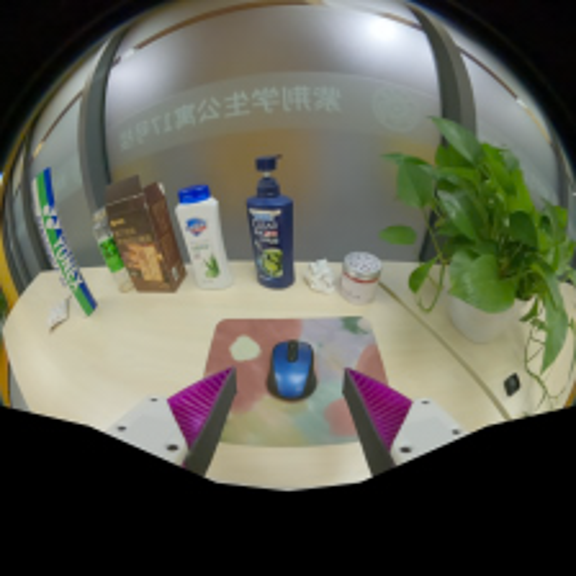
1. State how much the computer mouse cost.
Can't tell from the photo.
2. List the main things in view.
Mouse, mouse mat, bottles, brown box, Yonex tube, crumpled tissue, jar, potted plant, table, gripper jaws.
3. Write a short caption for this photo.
A gripper reaches toward a blue mouse on a colourful mat, with bottles and a leafy plant behind it.
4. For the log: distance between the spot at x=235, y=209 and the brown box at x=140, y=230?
approx 25.9 centimeters
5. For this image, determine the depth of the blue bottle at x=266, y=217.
The blue bottle at x=266, y=217 sits about 34.0 centimeters away.
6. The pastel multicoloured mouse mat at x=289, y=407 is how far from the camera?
Estimated at 25.2 centimeters.
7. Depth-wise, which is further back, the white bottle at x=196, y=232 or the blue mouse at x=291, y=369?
That's the white bottle.
